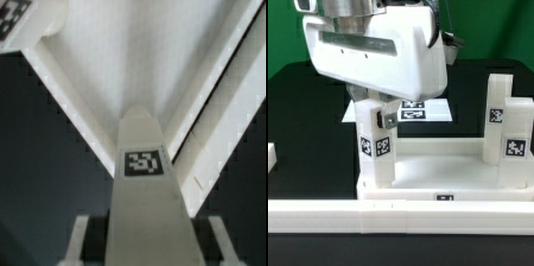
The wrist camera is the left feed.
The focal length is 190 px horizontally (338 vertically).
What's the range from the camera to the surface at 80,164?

It's about 19.1 cm away.

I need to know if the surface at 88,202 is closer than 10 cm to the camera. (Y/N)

N.

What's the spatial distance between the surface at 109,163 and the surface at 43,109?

That's roughly 7.4 cm.

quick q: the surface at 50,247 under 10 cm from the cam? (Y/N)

N.

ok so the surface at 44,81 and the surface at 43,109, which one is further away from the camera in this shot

The surface at 43,109 sits farther back.

